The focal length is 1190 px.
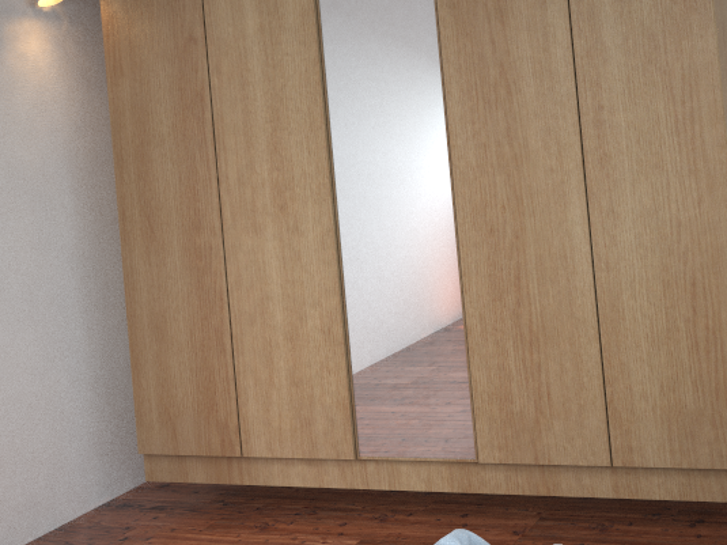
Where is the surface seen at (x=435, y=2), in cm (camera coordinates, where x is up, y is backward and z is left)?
(87, -374, -23)

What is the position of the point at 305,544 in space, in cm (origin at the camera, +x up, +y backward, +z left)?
(-87, -405, 18)

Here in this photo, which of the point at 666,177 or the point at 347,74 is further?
the point at 347,74

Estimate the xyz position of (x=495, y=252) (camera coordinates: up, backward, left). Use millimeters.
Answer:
(66, -3771, -419)

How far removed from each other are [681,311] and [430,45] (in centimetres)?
115

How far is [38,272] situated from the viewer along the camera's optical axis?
4427 millimetres

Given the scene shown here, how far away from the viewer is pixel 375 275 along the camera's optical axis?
3.99 m

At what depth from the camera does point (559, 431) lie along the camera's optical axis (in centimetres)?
377

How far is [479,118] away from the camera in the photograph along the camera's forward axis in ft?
12.2

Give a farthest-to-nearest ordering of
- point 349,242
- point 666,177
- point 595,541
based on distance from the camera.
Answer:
point 349,242, point 595,541, point 666,177

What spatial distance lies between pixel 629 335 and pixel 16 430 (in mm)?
2154

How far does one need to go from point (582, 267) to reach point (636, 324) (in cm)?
24

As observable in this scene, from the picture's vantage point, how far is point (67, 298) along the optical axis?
456cm

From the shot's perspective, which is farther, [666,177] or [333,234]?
[333,234]

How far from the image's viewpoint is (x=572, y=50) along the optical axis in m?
3.56

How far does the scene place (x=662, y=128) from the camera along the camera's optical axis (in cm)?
347

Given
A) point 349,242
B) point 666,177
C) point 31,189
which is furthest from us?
point 31,189

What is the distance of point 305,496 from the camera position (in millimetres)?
4546

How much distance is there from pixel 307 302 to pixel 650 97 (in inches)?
53.7

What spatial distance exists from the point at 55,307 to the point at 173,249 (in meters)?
0.53

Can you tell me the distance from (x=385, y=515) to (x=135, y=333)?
1.11 meters

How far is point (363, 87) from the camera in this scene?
12.8 feet

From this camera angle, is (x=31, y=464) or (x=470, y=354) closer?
(x=470, y=354)
